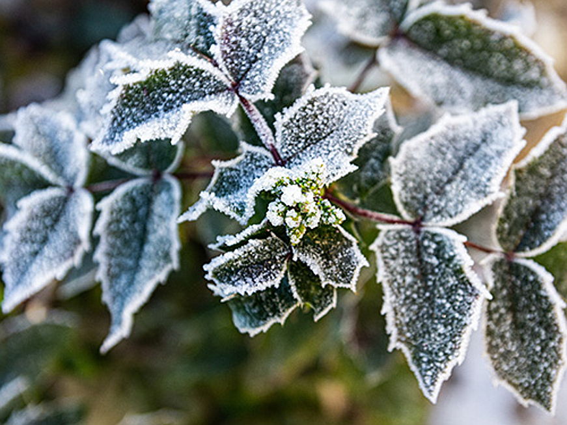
the frosted leaf at [136, 247] span (centimeters) = 5.4
the frosted leaf at [136, 247] width across (centimeters) = 2.7
3D distance between the plant stem at [366, 212] and the frosted leaf at [136, 247] (centimeters) = 7.4
distance camera to the plant stem at [366, 212] (centimeters) = 28.4
the frosted leaf at [136, 247] depth from viewpoint (centimeters) = 30.8
